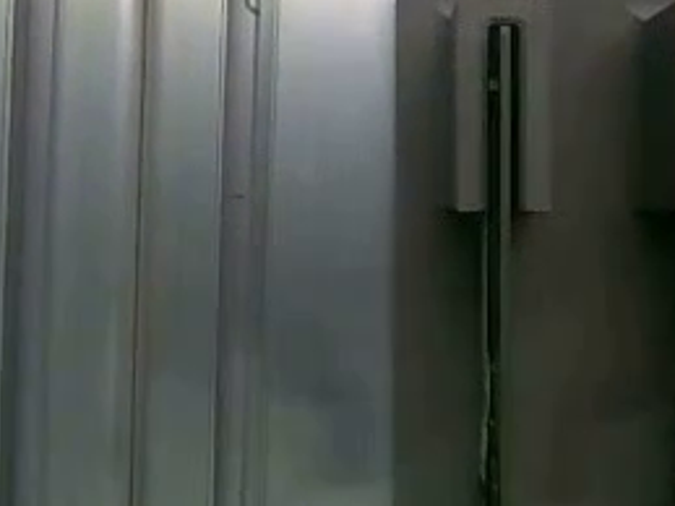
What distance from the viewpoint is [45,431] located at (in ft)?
0.647

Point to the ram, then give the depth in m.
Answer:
[501,241], 0.160 m

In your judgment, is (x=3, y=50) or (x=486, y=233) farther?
(x=3, y=50)

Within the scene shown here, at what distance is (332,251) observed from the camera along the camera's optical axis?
19.1 centimetres

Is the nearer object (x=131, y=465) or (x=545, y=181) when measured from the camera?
(x=545, y=181)

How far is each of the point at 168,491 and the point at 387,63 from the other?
8.9cm

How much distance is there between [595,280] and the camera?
0.603ft

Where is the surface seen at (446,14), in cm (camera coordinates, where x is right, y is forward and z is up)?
(2.0, 18.4, 4.4)

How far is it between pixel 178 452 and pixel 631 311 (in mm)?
87

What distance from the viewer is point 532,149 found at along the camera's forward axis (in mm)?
161

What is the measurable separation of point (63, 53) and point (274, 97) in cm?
4.1

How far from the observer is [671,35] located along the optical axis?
0.165 m

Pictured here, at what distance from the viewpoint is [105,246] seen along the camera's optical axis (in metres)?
0.195

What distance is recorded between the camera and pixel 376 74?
0.189 meters

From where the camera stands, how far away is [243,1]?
0.192m

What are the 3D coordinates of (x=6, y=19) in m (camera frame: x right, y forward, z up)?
(-0.061, 0.193, 0.044)

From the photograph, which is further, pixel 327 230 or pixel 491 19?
pixel 327 230

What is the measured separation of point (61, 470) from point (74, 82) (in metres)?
0.072
